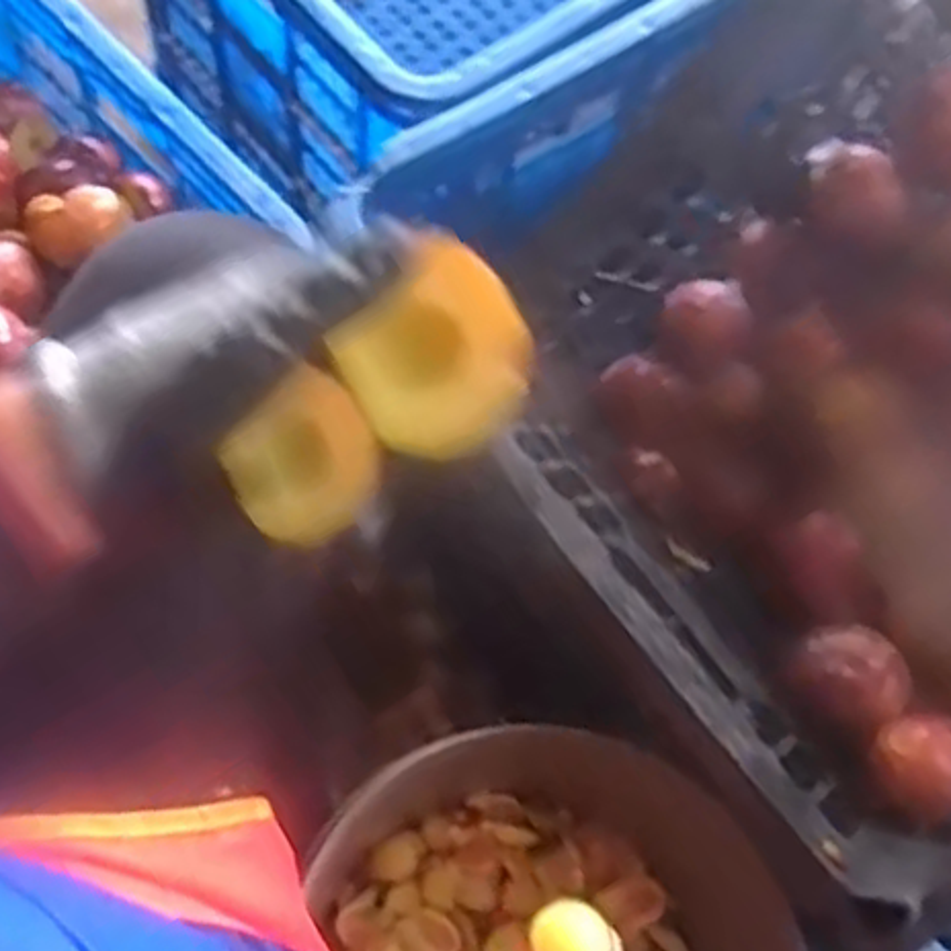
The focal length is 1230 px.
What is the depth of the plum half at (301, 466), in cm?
40.0
